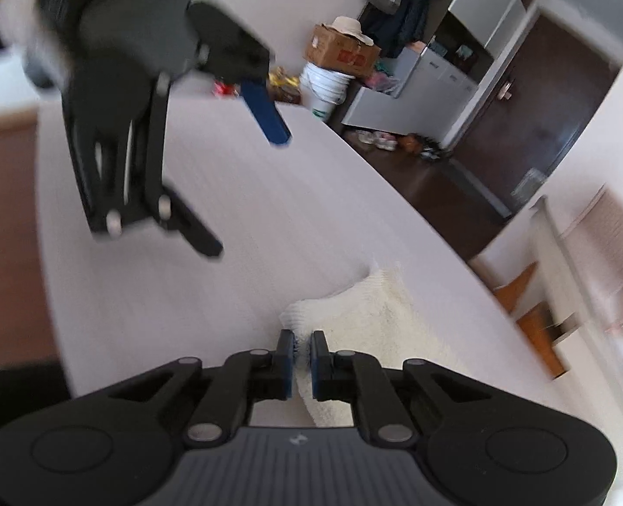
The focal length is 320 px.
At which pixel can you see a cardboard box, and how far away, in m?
[341,51], 1.691 m

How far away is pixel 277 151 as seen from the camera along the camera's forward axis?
0.35 metres

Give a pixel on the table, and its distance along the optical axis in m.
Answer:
(210, 273), 0.198 m

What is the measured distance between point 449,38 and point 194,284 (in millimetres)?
3253

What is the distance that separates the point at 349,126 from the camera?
2289 millimetres

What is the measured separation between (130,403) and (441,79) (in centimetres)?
297.2

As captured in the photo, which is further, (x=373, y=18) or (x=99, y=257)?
(x=373, y=18)

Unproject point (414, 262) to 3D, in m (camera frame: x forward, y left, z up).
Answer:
(0.313, -0.103, -0.009)

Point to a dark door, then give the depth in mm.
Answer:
(537, 112), 2451 mm

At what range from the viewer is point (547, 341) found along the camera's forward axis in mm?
328

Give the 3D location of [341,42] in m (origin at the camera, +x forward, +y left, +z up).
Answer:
(1.633, -0.190, 1.259)

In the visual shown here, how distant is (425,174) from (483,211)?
26.46 inches

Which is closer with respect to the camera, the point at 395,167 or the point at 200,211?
the point at 200,211

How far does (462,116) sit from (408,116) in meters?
0.93

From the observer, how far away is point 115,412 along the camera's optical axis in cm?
5.2

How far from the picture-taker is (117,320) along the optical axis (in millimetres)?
149

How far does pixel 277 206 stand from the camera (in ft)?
0.91

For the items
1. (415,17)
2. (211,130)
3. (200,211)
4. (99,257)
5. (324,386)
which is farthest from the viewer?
(415,17)

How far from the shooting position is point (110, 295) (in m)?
0.16

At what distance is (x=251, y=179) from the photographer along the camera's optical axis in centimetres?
28.8
